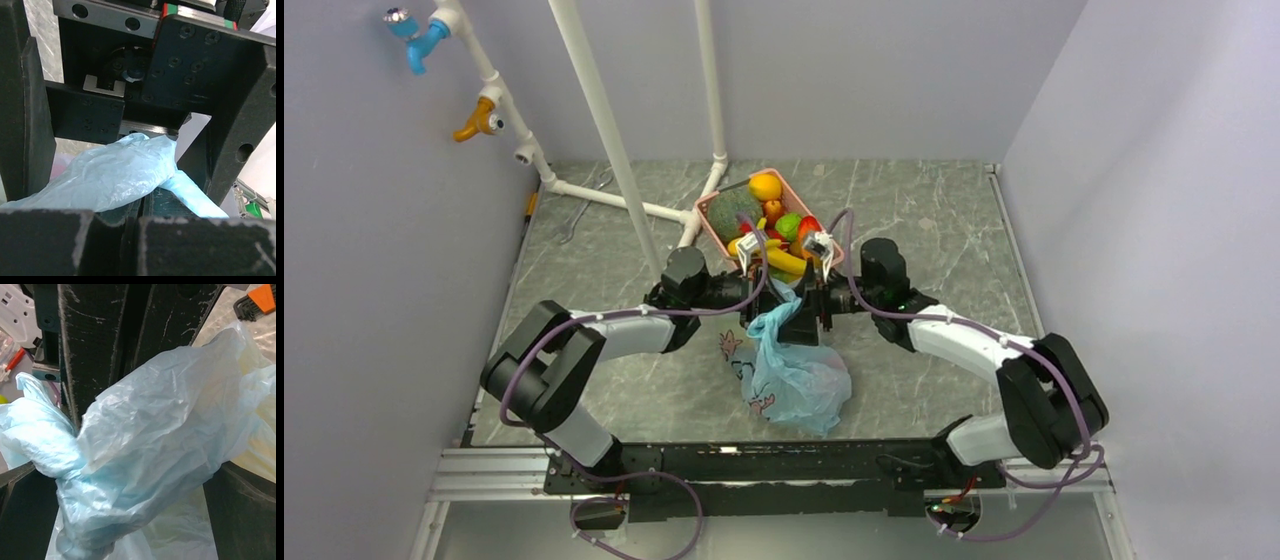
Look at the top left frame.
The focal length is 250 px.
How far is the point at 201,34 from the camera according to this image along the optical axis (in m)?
0.090

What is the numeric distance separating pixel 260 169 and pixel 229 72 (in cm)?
201.7

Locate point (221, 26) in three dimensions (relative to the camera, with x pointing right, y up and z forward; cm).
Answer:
(3.1, 4.1, 8.9)

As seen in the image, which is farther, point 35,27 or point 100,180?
point 35,27

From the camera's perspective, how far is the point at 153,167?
0.098 meters

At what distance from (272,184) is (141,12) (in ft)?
7.815

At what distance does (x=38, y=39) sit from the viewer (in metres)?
0.429

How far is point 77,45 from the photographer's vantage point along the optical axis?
11.9 cm

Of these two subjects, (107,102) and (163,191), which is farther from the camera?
(107,102)

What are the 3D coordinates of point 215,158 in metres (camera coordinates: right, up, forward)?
(0.036, -0.009, 0.112)

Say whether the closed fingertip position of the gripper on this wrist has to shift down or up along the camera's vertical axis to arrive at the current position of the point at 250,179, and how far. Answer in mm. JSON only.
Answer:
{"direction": "down", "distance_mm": 324}

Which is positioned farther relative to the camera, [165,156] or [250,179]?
[250,179]

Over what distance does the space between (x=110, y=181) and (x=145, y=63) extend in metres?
0.060

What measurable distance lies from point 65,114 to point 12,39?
57 millimetres

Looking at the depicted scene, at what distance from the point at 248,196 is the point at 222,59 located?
2.821 ft

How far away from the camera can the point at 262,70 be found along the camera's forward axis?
0.282ft

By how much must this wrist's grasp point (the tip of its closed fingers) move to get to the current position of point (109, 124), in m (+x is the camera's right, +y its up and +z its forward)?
(-0.022, 0.026, -0.009)

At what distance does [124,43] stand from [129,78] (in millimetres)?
18

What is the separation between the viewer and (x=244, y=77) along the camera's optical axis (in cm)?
9.8

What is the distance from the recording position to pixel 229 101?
109 mm

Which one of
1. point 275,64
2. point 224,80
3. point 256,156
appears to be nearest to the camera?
point 275,64

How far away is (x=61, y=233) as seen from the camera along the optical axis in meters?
0.033

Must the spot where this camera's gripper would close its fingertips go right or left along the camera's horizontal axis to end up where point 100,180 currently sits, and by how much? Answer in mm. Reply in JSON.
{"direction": "left", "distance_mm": 20}

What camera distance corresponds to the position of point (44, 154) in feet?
0.420

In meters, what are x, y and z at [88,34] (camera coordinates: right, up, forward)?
(-0.022, 0.046, 0.114)

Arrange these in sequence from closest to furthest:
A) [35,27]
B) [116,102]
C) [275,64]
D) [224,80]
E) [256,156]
1. [275,64]
2. [224,80]
3. [116,102]
4. [35,27]
5. [256,156]

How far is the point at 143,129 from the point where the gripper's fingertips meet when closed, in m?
0.025
